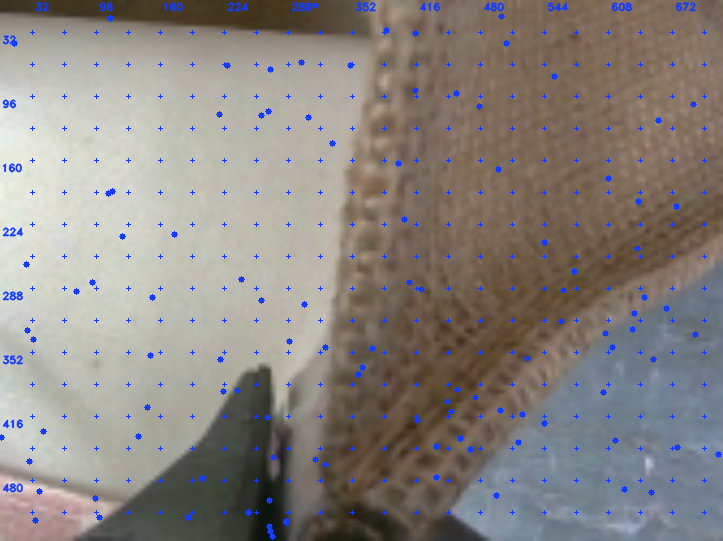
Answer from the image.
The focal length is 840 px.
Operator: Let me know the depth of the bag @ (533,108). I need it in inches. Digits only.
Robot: 4.1
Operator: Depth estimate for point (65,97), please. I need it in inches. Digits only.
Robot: 5.9
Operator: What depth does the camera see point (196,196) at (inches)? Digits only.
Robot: 6.0
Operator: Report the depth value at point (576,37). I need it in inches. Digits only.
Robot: 4.5
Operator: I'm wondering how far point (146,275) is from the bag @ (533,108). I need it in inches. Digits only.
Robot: 3.1
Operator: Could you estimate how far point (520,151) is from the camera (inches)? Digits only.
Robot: 4.0
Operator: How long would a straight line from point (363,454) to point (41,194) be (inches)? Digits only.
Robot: 3.7
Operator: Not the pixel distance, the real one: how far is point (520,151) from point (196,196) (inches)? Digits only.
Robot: 2.8
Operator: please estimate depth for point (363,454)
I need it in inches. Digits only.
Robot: 3.2
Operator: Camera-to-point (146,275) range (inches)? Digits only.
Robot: 6.0
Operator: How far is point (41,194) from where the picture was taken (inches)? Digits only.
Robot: 5.8
